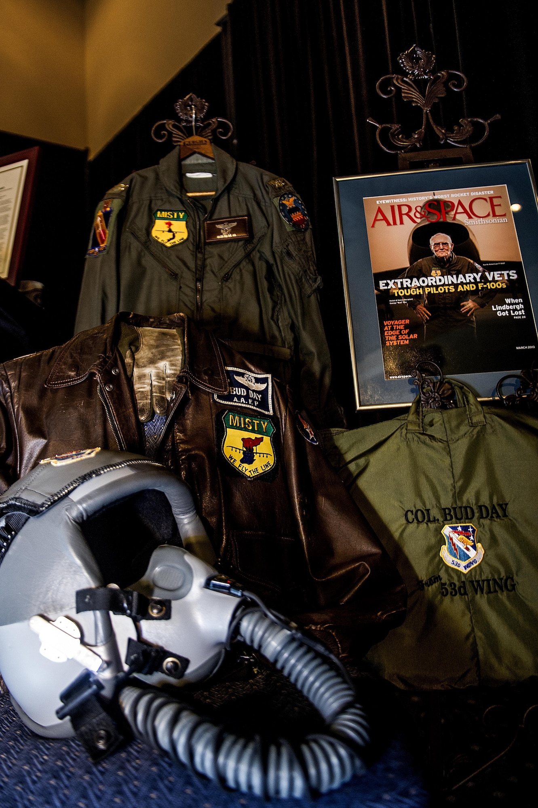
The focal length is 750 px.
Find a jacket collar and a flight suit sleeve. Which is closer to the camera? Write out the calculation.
Jacket collar: at (106, 342), depth ≈ 116.9 cm
Flight suit sleeve: at (305, 318), depth ≈ 162.1 cm
Comparison: 116.9 < 162.1
Answer: jacket collar
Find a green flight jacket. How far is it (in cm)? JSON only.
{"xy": [216, 270], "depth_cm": 163.1}
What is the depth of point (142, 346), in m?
1.206
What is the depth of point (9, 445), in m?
1.116
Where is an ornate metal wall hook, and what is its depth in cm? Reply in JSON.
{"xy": [426, 102], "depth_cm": 161.2}
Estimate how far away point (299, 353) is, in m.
1.625
